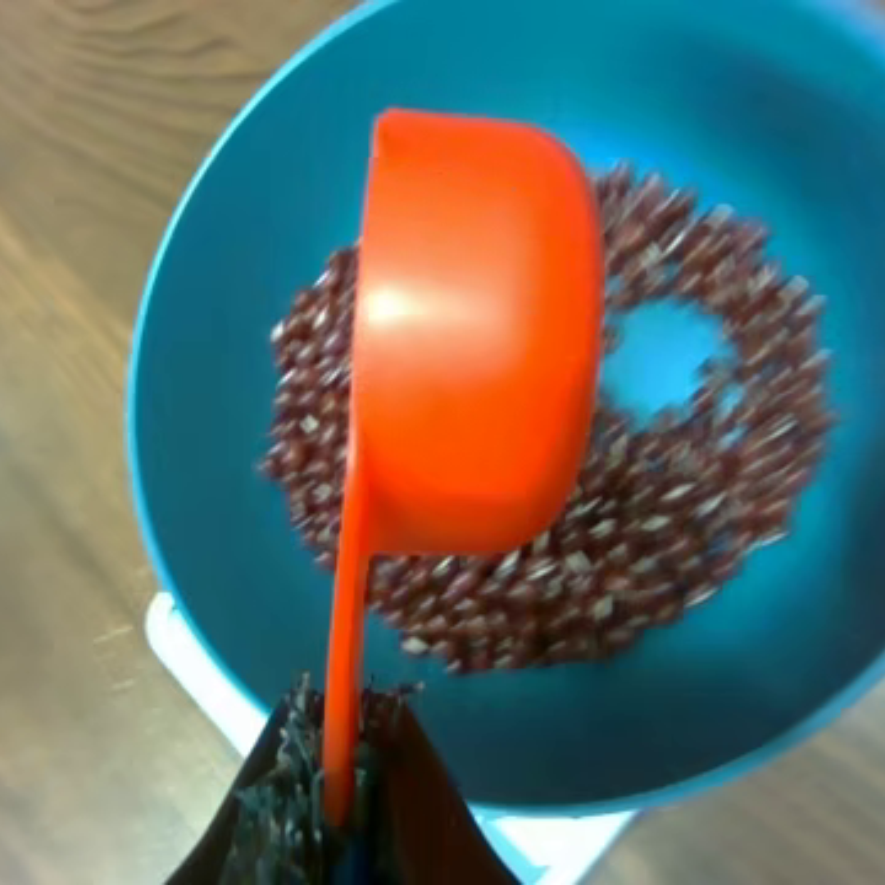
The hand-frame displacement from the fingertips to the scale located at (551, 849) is 5 cm right, 11 cm down and 7 cm forward.
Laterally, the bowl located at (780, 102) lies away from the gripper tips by 8 cm right.
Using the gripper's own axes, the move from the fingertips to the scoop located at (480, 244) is 1 cm right, 5 cm up and 2 cm forward.
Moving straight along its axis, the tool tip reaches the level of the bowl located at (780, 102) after 10 cm.
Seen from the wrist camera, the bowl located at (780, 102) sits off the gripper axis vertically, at 7 cm up.
